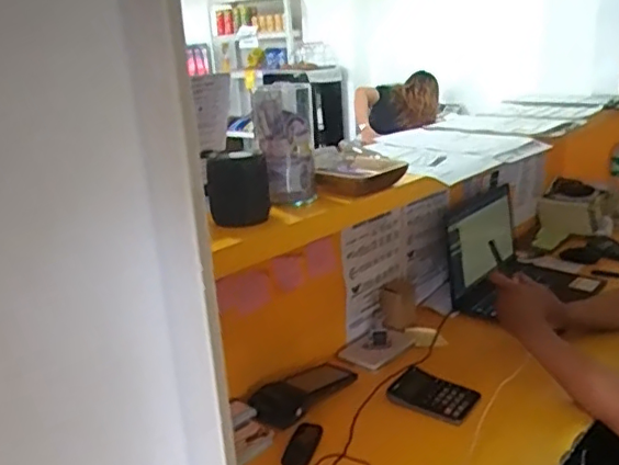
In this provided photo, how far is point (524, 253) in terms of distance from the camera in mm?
1746

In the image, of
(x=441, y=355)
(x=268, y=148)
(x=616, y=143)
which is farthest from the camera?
(x=616, y=143)

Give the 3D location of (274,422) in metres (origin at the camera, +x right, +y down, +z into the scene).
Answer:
(-0.056, 0.308, 1.013)

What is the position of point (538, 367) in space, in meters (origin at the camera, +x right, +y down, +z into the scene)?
(0.394, 0.233, 1.079)

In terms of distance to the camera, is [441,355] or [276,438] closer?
[276,438]

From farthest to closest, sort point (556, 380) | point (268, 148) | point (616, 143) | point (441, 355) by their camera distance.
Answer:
point (616, 143) > point (441, 355) > point (556, 380) > point (268, 148)

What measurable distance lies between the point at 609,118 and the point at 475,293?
88.3 centimetres

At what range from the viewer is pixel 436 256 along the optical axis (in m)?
1.44

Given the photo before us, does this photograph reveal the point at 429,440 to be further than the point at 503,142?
No

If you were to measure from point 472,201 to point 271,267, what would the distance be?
60.4cm

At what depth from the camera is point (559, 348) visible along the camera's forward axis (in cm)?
114.2

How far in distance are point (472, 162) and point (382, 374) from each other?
47.5 centimetres

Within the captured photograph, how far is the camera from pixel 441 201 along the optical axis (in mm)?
1398

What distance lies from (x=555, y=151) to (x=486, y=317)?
0.79 m

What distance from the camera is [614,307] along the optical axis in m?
1.30

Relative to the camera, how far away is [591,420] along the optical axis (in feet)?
3.29

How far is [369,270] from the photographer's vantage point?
52.02 inches

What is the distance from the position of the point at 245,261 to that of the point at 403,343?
593 mm

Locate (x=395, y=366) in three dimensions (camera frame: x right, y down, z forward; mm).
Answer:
(159, 248, 1158)

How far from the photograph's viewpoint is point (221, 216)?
3.147ft

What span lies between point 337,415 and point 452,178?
544 millimetres

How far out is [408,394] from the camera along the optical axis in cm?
108.1

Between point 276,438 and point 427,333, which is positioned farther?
point 427,333
